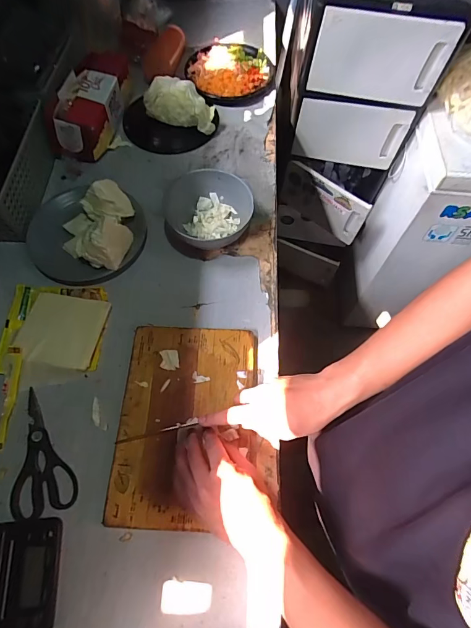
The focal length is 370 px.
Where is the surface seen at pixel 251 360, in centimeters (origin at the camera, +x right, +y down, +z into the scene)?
(2.6, 7.7, 61.4)

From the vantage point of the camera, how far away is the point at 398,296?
1.379m

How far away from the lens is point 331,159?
1.119 m

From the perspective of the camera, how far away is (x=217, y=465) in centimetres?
47.5

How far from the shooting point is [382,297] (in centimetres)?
140.1

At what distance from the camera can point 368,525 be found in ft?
1.335

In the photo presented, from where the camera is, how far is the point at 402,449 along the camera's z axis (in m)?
0.342

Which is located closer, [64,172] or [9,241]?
[9,241]

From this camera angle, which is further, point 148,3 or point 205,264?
point 148,3

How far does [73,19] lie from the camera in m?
0.895

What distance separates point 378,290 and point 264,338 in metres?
0.863

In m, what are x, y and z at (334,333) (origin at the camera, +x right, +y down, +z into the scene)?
(0.445, 0.087, 1.674)

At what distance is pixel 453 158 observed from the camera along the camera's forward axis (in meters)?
0.890

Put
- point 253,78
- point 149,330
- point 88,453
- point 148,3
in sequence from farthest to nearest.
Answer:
point 148,3, point 253,78, point 149,330, point 88,453

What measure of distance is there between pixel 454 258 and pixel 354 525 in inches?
38.90

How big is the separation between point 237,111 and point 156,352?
2.112ft

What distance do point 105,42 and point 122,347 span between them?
84.9 cm

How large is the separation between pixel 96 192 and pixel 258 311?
0.365 metres

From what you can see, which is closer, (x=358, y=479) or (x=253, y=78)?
(x=358, y=479)

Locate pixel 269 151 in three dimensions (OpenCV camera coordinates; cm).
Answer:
(7.7, -37.2, 85.6)

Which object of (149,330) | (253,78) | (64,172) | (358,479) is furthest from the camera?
(253,78)

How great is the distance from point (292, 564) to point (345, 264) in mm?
1276

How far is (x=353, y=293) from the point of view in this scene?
61.91 inches
